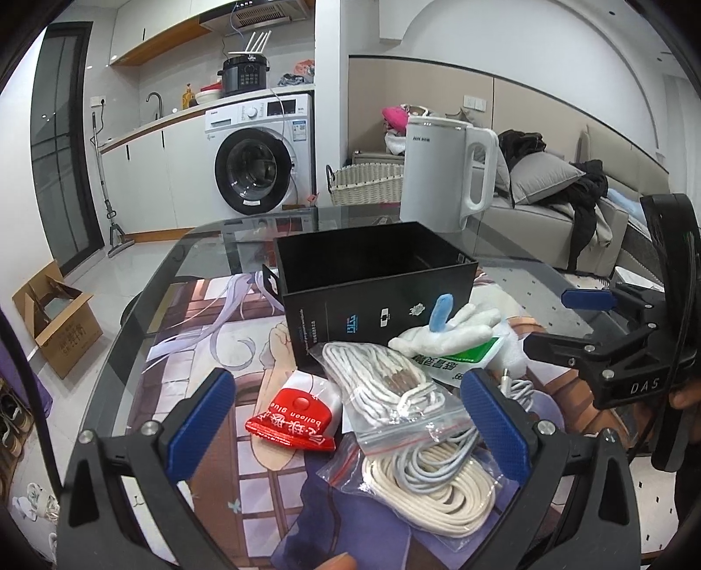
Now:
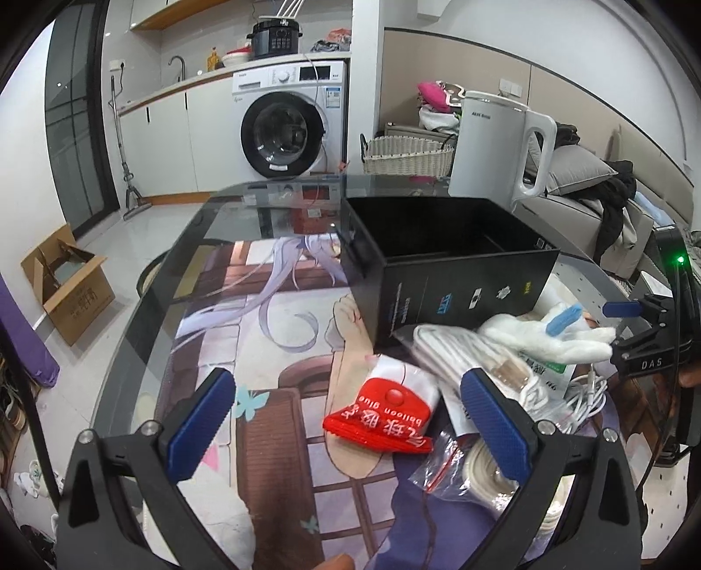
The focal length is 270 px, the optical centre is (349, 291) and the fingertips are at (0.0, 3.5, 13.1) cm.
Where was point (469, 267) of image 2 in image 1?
[367, 290]
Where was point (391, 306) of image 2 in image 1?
[299, 328]
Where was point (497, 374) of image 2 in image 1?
[387, 381]
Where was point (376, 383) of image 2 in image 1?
[286, 392]
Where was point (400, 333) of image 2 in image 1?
[313, 351]
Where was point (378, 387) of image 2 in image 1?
[288, 396]
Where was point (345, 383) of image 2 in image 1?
[271, 394]
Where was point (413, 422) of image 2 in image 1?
[313, 423]
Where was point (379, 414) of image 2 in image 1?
[285, 417]
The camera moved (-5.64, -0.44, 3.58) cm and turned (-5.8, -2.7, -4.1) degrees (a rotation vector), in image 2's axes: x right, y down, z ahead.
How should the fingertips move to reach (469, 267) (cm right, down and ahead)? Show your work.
Same point in image 1: (367, 290)
Lens distortion: too large to triangulate
Depth ≈ 16.8 cm
Right of the camera ≈ 8.1 cm
Down from the camera ≈ -1.6 cm
Offset = (right, down, depth) − fingertips = (8.1, -1.6, 16.8) − (0.0, 3.5, 13.1) = (8.1, -5.1, 3.7) cm
Between the fingers? no
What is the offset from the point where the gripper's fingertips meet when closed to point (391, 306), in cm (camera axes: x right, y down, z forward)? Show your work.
Same point in image 1: (299, 328)
Lens distortion: small
With the camera's turn undone = (299, 328) rotated by (5.8, 2.7, 4.1) degrees = (311, 297)
Disparity in x = 311 − 391 = -80 px
Pixels from centre = 311 − 349 = -38 px
Depth = (focal length × move right − pixels from centre × move ahead) / disparity = (270 × (-5.64) − (-38) × 3.58) / (-80) = (-1522.8 − (-136.04)) / (-80) = -1386.76 / (-80) = 17.3 cm
Right of the camera = (x − centre x) × depth / focal length = (391 − 349) × 17.3 / 270 = 2.7 cm
Down from the camera = (y − centre y) × depth / focal length = (306 − 291) × 17.3 / 270 = 1.0 cm
Offset = (right, down, depth) − fingertips = (2.7, 1.0, 17.3) − (0.0, 3.5, 13.1) = (2.7, -2.5, 4.2) cm
Between the fingers? no
